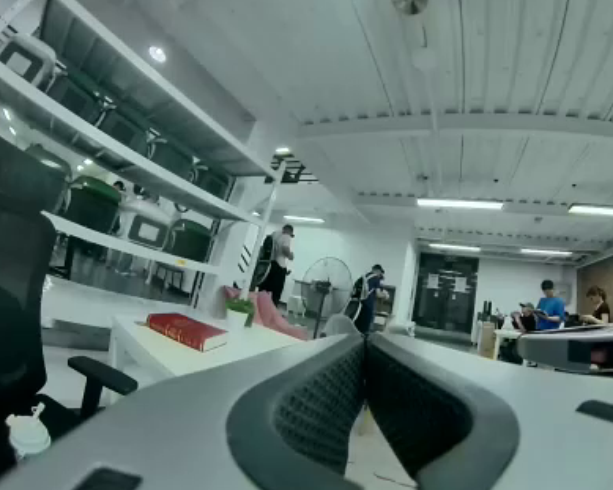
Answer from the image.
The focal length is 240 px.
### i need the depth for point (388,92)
194 cm

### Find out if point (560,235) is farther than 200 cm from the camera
Yes

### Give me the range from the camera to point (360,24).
135 cm

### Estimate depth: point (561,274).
381 cm

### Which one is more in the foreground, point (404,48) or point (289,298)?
Point (404,48)

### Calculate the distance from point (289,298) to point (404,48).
535 cm

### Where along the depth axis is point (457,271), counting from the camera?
492 cm

